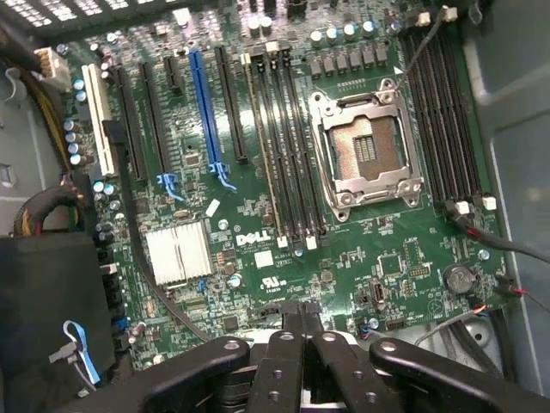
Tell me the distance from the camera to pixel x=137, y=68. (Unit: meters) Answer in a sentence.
The depth is 0.269 m.

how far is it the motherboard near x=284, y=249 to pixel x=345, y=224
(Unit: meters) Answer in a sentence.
My estimate is 0.052 m.

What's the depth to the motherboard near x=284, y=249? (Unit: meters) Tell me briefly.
Depth: 0.266 m.

